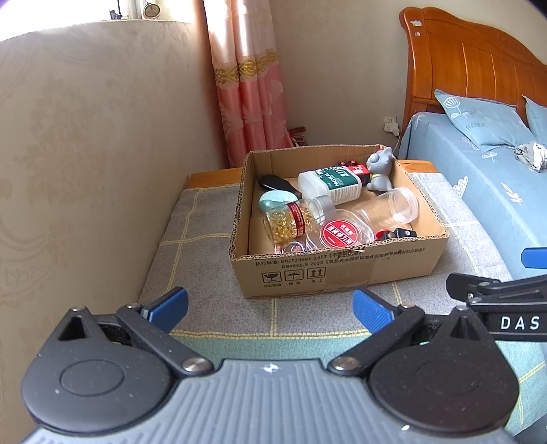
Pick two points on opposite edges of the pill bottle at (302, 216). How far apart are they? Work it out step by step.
True size ≈ 9.5 cm
Opposite edges: (266, 231), (333, 204)
Apparent size = sqrt((333 - 266)^2 + (231 - 204)^2) = 72 px
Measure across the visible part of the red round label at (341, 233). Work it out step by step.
True size ≈ 4.6 cm
Opposite edges: (320, 233), (358, 233)
Apparent size = 358 - 320 = 38 px
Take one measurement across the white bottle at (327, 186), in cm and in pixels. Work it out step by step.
True size ≈ 9.6 cm
Opposite edges: (301, 191), (361, 180)
Apparent size = sqrt((361 - 301)^2 + (191 - 180)^2) = 61 px
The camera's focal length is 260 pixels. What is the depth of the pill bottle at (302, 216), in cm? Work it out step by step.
Depth = focal length * true size / apparent size = 260 * 9.5 / 72 = 34.3 cm
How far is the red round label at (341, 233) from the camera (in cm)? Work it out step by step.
Depth = focal length * true size / apparent size = 260 * 4.6 / 38 = 31.5 cm
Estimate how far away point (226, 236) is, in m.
0.376
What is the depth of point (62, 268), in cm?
18.5
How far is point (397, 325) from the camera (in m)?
0.076
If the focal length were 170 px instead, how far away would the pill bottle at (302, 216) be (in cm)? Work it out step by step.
Depth = focal length * true size / apparent size = 170 * 9.5 / 72 = 22.4 cm
